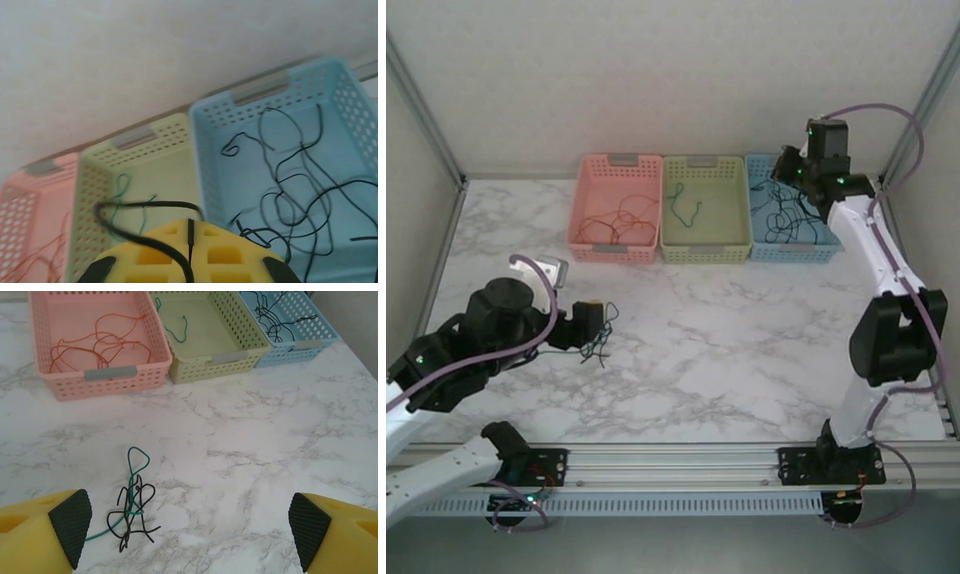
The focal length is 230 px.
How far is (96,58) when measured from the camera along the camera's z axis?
0.949 feet

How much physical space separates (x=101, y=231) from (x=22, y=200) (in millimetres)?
225

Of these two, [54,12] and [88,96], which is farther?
[88,96]

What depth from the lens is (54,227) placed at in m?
0.465

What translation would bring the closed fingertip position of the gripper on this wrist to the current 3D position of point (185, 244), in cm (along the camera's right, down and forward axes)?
(-0.1, -0.5, -2.2)

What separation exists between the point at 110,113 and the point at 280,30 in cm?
28.0

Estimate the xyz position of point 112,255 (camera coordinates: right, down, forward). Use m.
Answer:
(-0.021, 0.031, 0.065)

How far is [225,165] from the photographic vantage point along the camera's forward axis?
37.1 cm

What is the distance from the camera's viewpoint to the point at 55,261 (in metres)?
0.427

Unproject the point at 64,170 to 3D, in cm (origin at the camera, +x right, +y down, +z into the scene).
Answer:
(-23.9, 5.3, 44.6)

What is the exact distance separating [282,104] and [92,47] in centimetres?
27.2

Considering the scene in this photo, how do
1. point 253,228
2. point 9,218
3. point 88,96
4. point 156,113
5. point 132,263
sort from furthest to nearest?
1. point 9,218
2. point 156,113
3. point 88,96
4. point 253,228
5. point 132,263

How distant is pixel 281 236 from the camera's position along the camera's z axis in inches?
11.72

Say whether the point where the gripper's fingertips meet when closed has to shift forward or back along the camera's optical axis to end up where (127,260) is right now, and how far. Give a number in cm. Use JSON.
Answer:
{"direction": "back", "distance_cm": 3.1}

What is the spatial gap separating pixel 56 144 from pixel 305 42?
0.454 m

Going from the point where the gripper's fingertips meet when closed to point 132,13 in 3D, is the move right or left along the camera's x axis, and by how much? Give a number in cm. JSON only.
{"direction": "left", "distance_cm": 6.1}

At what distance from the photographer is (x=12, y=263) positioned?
0.440 m

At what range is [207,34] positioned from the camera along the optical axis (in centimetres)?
28.3

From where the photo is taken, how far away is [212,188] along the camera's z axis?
0.320 meters

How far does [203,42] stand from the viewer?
0.292 m

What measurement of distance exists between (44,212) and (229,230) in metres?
0.405

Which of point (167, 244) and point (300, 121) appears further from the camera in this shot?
point (300, 121)

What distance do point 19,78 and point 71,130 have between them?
131 mm

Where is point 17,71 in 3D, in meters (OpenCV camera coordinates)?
(-0.215, -0.090, 0.289)

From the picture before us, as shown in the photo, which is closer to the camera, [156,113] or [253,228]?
[253,228]

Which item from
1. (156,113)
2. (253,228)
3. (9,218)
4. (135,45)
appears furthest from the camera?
(9,218)

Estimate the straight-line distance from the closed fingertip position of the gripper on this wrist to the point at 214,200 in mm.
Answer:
226
